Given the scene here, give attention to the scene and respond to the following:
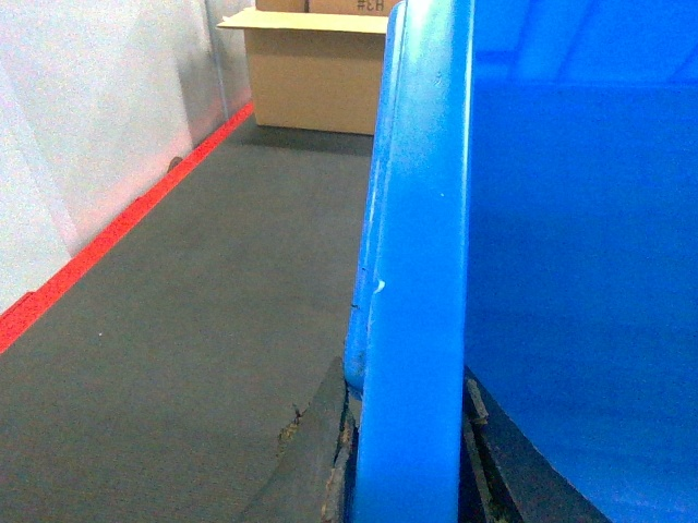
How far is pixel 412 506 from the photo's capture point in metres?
0.06

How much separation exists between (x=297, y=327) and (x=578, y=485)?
38.5cm

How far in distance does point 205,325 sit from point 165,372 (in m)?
0.08

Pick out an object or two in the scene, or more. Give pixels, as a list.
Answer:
- cardboard box (311, 64)

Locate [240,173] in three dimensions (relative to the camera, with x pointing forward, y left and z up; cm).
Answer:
(91.2, 24.5, 20.1)

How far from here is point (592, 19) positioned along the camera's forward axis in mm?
243

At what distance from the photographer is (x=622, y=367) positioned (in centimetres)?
22.0

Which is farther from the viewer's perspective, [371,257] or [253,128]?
[253,128]

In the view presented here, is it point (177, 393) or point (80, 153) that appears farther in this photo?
point (80, 153)

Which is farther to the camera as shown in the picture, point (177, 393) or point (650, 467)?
point (177, 393)

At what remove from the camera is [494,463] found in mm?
71

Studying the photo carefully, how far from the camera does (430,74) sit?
8.9 cm

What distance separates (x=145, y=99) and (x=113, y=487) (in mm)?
717

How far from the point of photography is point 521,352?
0.744 ft

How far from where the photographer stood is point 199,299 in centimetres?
58.8

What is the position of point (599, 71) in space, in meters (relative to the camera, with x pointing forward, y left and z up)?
(0.270, -0.147, 0.123)

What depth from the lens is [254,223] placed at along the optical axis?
753 millimetres
